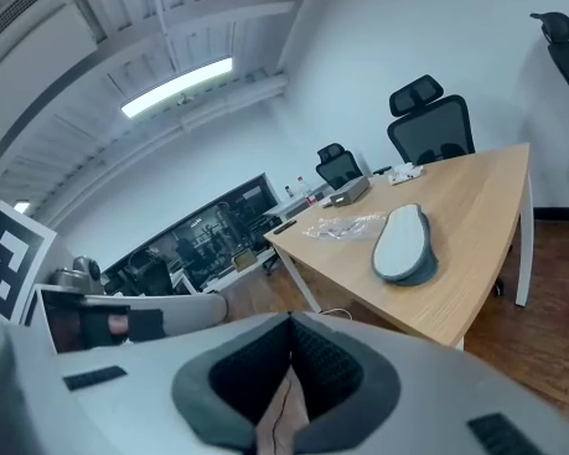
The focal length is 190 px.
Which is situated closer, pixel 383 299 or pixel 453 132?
pixel 383 299

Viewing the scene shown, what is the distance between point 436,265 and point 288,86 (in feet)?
10.190

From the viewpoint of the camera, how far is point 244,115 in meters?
2.841

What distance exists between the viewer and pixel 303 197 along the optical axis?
91.42 inches

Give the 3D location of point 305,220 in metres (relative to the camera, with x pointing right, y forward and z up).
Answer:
(0.119, 1.056, 0.042)

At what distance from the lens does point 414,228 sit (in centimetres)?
32.0

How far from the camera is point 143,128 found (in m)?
2.271

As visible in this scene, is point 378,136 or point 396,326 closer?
point 396,326

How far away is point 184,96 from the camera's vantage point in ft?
5.916

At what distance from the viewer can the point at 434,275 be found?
23.9 centimetres

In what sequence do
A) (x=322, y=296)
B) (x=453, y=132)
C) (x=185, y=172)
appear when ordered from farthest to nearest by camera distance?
(x=185, y=172)
(x=322, y=296)
(x=453, y=132)

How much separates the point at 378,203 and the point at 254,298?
1.941 meters

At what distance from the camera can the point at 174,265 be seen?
290.4cm

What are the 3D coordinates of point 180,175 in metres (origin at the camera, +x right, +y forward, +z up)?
(-1.647, 2.697, 0.815)

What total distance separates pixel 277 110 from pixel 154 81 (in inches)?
72.20

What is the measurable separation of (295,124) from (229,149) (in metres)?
1.149

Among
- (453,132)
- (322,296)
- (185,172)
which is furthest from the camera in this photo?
(185,172)

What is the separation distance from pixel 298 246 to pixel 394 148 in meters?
1.638

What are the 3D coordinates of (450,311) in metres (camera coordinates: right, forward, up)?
(0.206, 0.176, -0.107)

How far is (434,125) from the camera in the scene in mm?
855

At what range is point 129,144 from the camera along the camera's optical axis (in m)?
2.081

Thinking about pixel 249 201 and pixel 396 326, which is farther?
pixel 249 201

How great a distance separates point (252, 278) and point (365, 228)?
2.559 meters
